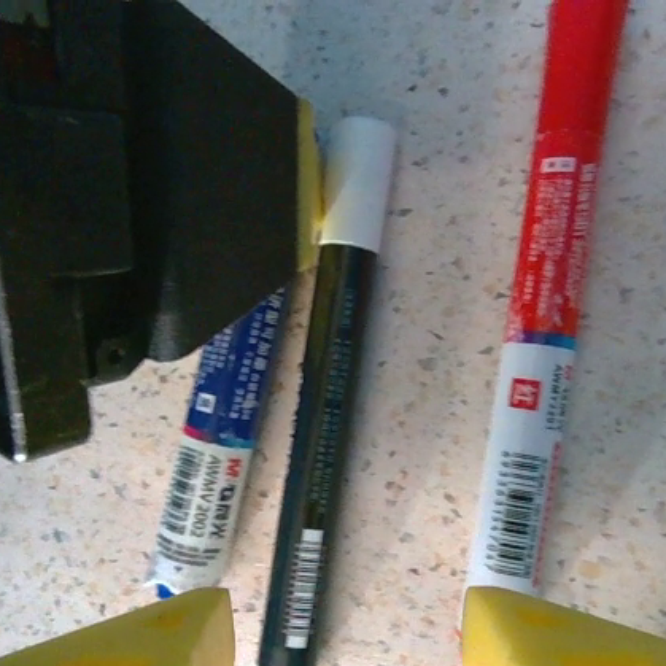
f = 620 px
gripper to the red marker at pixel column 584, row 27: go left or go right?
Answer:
right
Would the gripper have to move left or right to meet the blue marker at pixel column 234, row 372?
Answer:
left
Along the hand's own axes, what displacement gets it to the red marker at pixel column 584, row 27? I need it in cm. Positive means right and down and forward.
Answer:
[5, -8, 8]
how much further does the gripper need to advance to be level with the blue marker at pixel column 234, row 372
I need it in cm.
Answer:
7
